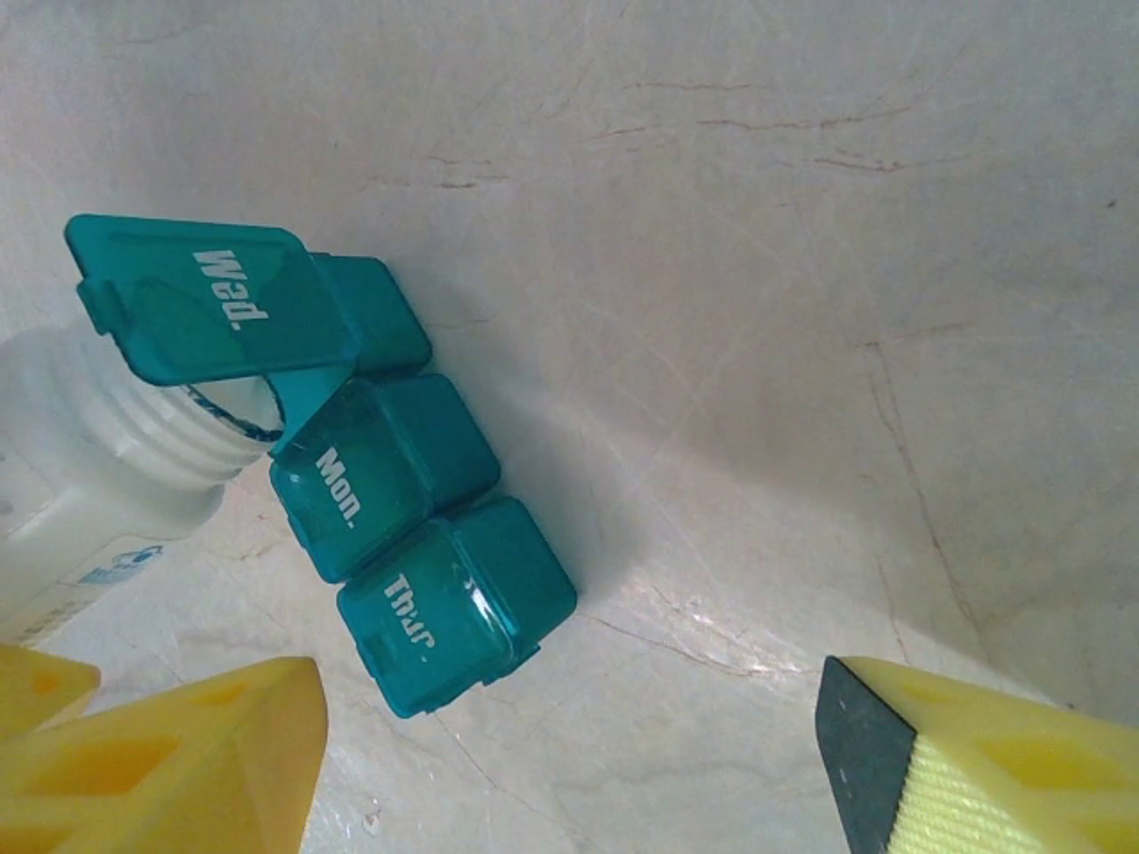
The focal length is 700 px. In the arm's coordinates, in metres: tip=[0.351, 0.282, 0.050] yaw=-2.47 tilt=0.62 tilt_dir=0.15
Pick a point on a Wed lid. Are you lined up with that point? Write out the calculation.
Wed lid: at (214, 303)
Where the gripper would land if lowered vertically: (680, 598)
Offset right in the image: about -0.057 m
Offset up in the image: about 0.053 m
Image right, in the arm's axes = (cos(yaw), sin(yaw)) = (cos(-2.47), sin(-2.47)) = (-0.783, -0.622)
Image up, in the arm's axes = (-sin(yaw), cos(yaw)) = (0.622, -0.783)
Move = offset right * image right + offset up * image up = -0.057 * (-0.783, -0.622) + 0.053 * (0.622, -0.783) = (0.078, -0.006) m
Goal = tip + move = (0.351, 0.282) + (0.078, -0.006) = (0.429, 0.276) m
Distance to move = sqrt(0.078^2 + (-0.006)^2) = 0.078 m
Lined up (within 0.02 m)? 0.078 >= 0.02, so no
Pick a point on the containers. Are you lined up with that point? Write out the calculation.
Containers: at (419, 516)
Where the gripper would land if lowered vertically: (680, 598)
Offset right in the image: about -0.040 m
Offset up in the image: about 0.015 m
Image right, in the arm's axes = (cos(yaw), sin(yaw)) = (cos(-2.47), sin(-2.47)) = (-0.783, -0.622)
Image up, in the arm's axes = (-sin(yaw), cos(yaw)) = (0.622, -0.783)
Move = offset right * image right + offset up * image up = -0.040 * (-0.783, -0.622) + 0.015 * (0.622, -0.783) = (0.041, 0.013) m
Goal = tip + move = (0.351, 0.282) + (0.041, 0.013) = (0.392, 0.295) m
Distance to move = sqrt(0.041^2 + 0.013^2) = 0.043 m
Lined up (within 0.02 m)? 0.043 >= 0.02, so no
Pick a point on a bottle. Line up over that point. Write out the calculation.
Bottle: at (89, 472)
Where the gripper would land if lowered vertically: (680, 598)
Offset right in the image: about -0.073 m
Offset up in the image: about 0.027 m
Image right, in the arm's axes = (cos(yaw), sin(yaw)) = (cos(-2.47), sin(-2.47)) = (-0.783, -0.622)
Image up, in the arm's axes = (-sin(yaw), cos(yaw)) = (0.622, -0.783)
Move = offset right * image right + offset up * image up = -0.073 * (-0.783, -0.622) + 0.027 * (0.622, -0.783) = (0.074, 0.024) m
Goal = tip + move = (0.351, 0.282) + (0.074, 0.024) = (0.425, 0.306) m
Distance to move = sqrt(0.074^2 + 0.024^2) = 0.078 m
Lined up to begin with (within 0.02 m)? 0.078 >= 0.02, so no
